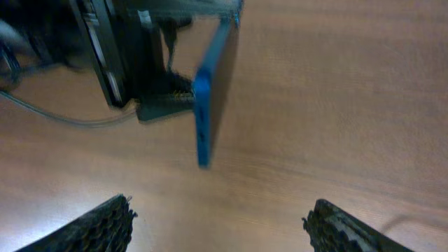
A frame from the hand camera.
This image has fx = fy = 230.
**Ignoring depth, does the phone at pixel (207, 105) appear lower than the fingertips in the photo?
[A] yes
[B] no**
[B]

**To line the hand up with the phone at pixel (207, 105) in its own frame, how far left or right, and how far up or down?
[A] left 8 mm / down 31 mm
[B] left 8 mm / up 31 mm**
[B]

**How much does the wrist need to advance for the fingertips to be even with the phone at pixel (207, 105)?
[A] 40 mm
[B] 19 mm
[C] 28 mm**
[A]

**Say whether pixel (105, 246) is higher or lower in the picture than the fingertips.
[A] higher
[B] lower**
[B]

